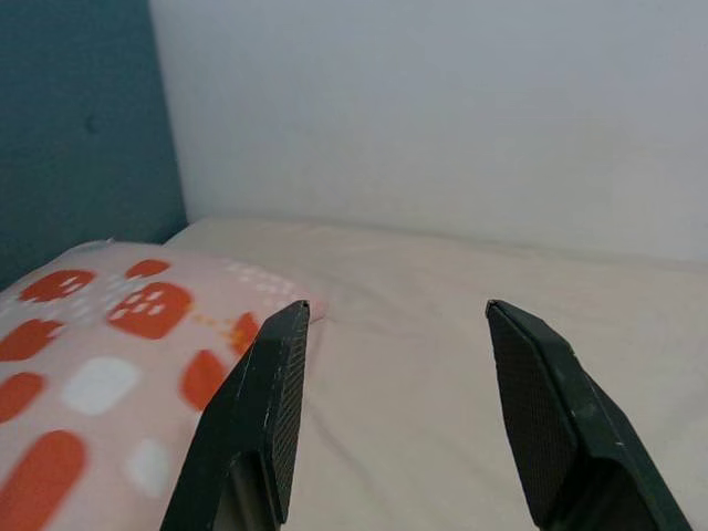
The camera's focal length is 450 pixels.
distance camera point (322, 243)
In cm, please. 86.8 centimetres
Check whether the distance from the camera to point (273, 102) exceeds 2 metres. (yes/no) No
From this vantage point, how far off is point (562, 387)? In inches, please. 3.0 inches
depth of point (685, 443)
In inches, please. 20.8 inches
